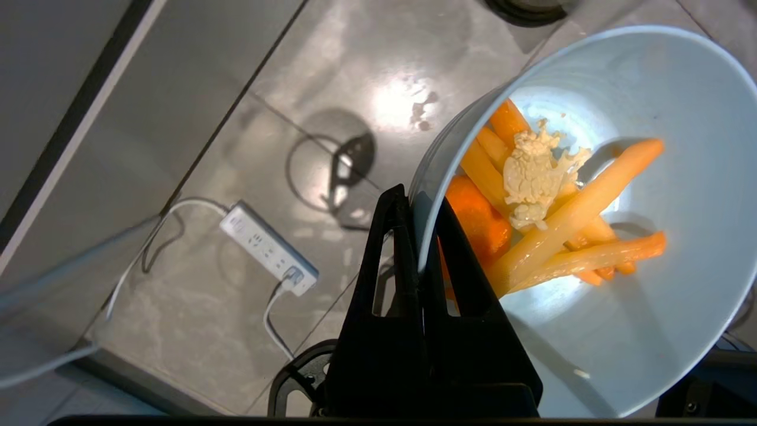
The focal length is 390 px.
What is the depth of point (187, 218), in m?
0.732
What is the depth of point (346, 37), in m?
0.662
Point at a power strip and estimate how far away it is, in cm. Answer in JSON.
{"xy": [245, 226], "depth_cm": 71.4}
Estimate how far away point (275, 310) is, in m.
0.799
